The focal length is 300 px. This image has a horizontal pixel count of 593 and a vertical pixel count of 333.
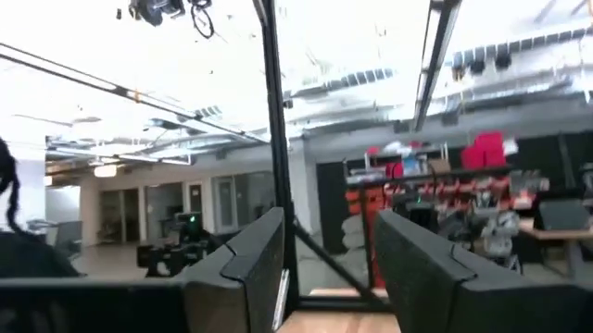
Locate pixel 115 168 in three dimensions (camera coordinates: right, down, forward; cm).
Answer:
(-297.9, 3.9, 485.3)

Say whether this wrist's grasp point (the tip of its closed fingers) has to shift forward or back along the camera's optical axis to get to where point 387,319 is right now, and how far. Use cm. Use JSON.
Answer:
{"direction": "forward", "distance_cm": 58.2}

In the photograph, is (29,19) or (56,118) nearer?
(29,19)

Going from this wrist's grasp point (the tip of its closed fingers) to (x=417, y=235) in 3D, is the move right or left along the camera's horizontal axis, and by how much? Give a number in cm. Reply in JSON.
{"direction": "right", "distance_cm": 2.0}

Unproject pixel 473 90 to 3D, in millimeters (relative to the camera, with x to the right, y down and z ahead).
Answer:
(2238, -976, 3799)

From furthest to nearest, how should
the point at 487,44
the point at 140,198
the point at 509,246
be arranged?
the point at 140,198
the point at 487,44
the point at 509,246

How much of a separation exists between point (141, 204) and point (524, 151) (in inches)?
214.27

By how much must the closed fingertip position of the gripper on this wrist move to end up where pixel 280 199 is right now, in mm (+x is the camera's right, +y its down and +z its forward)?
(-58, 70, 697)

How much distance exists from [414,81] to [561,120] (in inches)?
77.22

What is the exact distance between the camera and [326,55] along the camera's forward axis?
329.9cm

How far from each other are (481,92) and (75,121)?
5577mm

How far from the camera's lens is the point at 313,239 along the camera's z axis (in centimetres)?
78.6

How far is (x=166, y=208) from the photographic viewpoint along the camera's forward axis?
15.682 ft

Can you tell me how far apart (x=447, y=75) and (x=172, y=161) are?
4.12 meters

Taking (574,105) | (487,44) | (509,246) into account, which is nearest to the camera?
(509,246)

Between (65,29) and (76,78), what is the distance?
59.0cm

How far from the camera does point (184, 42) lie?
9.651 feet

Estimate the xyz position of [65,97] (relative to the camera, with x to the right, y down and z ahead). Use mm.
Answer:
(-2915, -864, 3712)

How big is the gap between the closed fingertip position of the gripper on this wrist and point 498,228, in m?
2.36

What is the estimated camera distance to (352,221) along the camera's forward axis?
2.67 metres

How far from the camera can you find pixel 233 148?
185.73 inches

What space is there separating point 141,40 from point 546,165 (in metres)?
4.62

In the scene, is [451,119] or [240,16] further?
[451,119]

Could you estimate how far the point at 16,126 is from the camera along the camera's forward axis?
4091mm

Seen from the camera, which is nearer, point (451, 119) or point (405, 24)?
point (405, 24)

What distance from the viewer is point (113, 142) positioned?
4840 mm

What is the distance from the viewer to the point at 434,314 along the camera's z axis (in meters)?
0.07
